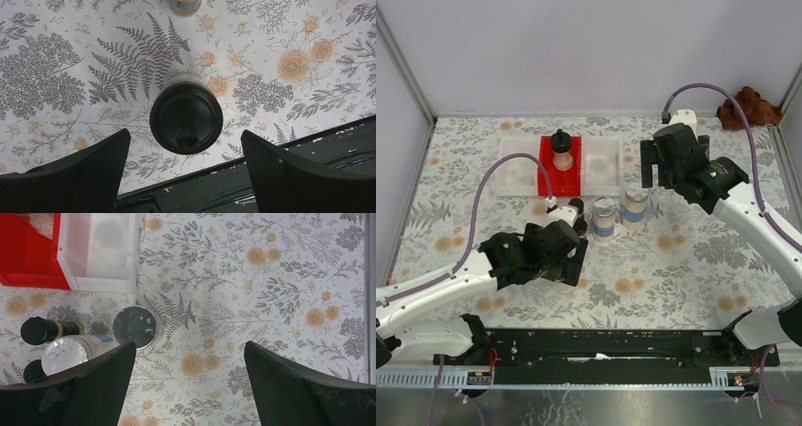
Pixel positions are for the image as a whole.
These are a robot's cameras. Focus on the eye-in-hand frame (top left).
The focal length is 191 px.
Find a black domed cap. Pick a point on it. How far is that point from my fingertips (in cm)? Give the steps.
Where the fingertips would meet: at (186, 132), depth ~ 14.9 cm
Black domed cap: at (186, 117), depth ~ 15.4 cm
Forward = object depth - fingertip depth = 15.4 - 14.9 = 0.5 cm
Right of the fingertips ~ 0.0 cm
Down from the fingertips ~ -1.2 cm
Straight-line distance = sqrt(forward**2 + right**2 + down**2) = sqrt(0.5**2 + 0.0**2 + (-1.2)**2) = 1.3 cm
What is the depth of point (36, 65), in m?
0.25
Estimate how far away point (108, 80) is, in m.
0.26
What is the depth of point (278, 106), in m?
0.27
